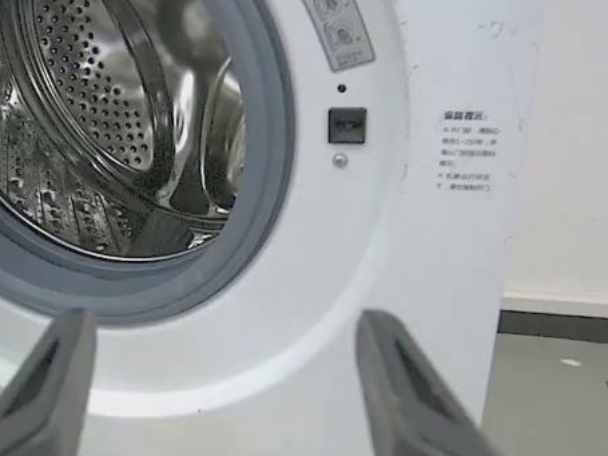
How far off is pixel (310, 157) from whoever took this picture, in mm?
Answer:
The camera is 421 mm from pixel (310, 157).
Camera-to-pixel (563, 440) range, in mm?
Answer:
830 mm from the camera.
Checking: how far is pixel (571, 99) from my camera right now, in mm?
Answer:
Roughly 863 mm.
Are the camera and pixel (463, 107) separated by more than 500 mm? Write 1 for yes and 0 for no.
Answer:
0
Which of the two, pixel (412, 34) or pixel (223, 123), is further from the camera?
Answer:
Pixel (223, 123) lies farther out.
